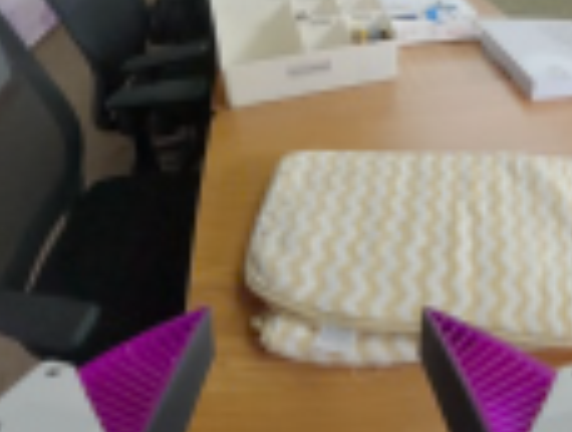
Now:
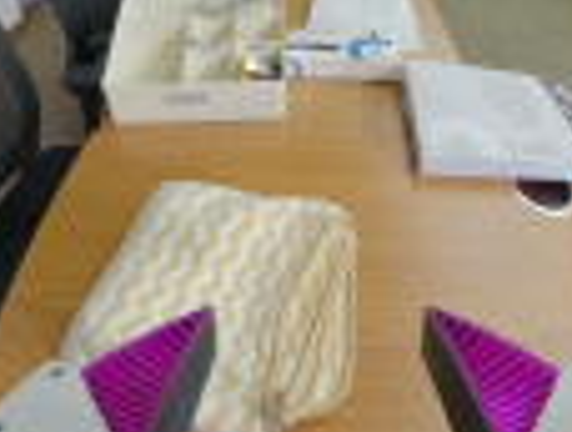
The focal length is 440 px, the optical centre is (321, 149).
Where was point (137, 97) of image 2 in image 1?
[258, 75]
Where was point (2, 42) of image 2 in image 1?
[34, 70]
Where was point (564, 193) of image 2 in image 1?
out of view
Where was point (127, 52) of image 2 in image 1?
[229, 38]
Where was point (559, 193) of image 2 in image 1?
out of view
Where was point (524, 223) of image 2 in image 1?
out of view
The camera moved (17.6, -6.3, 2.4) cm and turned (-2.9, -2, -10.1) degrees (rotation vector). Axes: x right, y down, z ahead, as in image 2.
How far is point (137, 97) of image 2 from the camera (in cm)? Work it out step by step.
Same point in image 1: (258, 75)
Lens distortion: too large to triangulate
Estimated depth ≈ 47.6 cm
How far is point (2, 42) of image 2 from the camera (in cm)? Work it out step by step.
Same point in image 1: (34, 70)
Lens distortion: too large to triangulate
Estimated depth ≈ 75.9 cm
